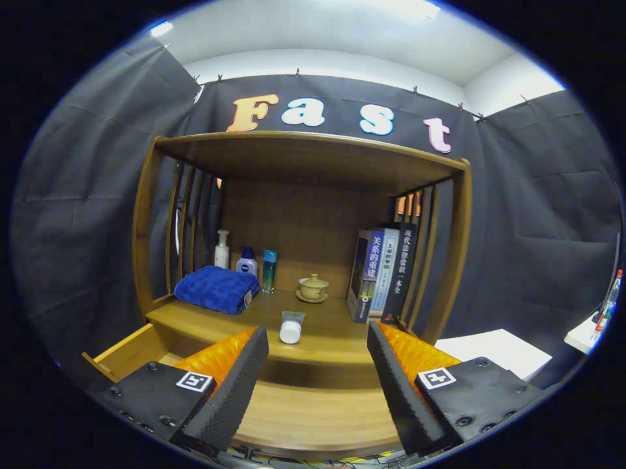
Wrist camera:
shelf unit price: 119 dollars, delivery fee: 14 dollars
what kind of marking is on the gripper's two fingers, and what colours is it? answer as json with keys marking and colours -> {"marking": "square fiducial-style tag", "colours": ["black", "white"]}
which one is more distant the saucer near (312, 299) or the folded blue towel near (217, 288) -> saucer
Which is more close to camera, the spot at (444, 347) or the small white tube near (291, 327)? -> small white tube near (291, 327)
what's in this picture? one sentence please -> a gripper's two jaws reach toward a wooden shelf holding a blue towel, some bottles, a tube, a lidded cup and a few books.
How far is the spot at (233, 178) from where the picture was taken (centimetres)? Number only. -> 64.0
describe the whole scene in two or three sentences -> a wooden shelf unit stands in front of dark cloth hung around the room, with big colourful letters above it. on the shelf are a folded towel, a few bottles, a small tube, a lidded cup on a saucer and some upright books. two dark gripper jaws with orange parts come in from the bottom.
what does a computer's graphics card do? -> it handles drawing images and video so they can be shown on the screen.
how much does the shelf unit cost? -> 119 dollars
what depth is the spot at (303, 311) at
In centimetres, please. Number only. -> 49.1
